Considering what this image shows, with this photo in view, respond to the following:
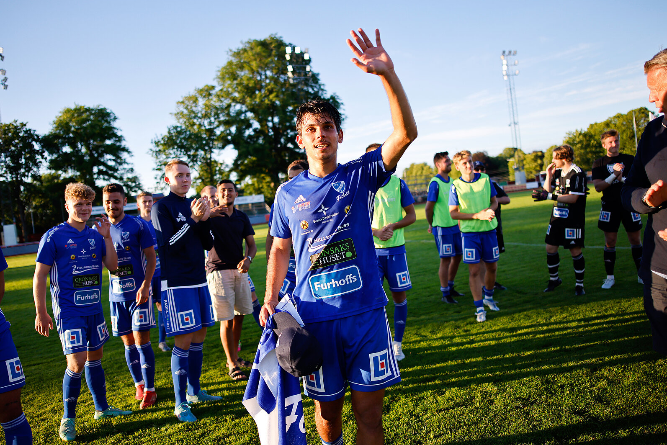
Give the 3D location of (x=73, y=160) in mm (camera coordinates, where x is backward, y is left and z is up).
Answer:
(-42983, 28329, 6700)

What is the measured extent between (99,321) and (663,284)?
4764mm

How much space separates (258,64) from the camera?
3967 cm

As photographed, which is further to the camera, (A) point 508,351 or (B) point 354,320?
(A) point 508,351

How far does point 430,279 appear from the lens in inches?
380

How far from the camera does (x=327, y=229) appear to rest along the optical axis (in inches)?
95.9

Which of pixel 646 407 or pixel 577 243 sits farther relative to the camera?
pixel 577 243

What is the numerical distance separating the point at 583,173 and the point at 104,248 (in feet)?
23.3

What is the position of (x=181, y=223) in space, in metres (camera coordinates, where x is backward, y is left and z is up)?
(-4.41, 1.68, -0.01)

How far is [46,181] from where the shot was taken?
5100 cm

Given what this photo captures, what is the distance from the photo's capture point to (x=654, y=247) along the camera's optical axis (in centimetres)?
264

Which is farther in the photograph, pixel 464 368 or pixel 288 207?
pixel 464 368

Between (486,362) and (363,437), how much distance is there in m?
2.71

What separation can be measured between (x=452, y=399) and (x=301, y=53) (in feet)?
129

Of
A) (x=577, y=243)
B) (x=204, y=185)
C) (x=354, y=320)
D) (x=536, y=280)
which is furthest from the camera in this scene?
(x=204, y=185)

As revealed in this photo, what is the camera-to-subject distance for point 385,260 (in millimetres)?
5174

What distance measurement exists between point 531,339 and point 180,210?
14.7 ft

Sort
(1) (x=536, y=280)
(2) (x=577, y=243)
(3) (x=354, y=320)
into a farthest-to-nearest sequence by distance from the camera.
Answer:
1. (1) (x=536, y=280)
2. (2) (x=577, y=243)
3. (3) (x=354, y=320)

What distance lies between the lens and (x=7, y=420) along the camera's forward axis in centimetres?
293

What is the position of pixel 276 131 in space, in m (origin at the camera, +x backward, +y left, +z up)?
(-41.04, 5.87, 9.29)

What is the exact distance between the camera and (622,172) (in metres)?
6.72

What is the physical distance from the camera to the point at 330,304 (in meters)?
2.41

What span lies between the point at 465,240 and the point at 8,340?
18.3 feet
